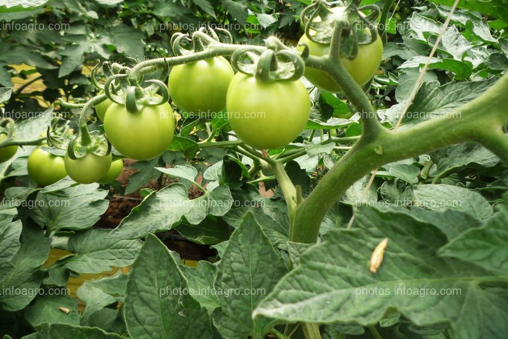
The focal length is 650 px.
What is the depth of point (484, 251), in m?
0.367
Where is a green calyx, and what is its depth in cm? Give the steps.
Pixel: (344, 17)
Edges: (301, 19), (377, 30)
Size in pixels = sqrt((377 - 301)^2 + (30 - 19)^2) = 77 px
Real size: about 5.4 cm
Distance from the camera = focal length * real size / size in pixels = 650 * 5.4 / 77 = 45.6 cm
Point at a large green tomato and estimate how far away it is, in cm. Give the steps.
Pixel: (267, 110)
Edges: (226, 103), (308, 117)
Size in pixels = sqrt((308 - 226)^2 + (117 - 103)^2) = 83 px
Real size: about 5.5 cm
Distance from the camera = focal length * real size / size in pixels = 650 * 5.5 / 83 = 43.1 cm
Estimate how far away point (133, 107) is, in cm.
49.2
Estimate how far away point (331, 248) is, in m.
0.386
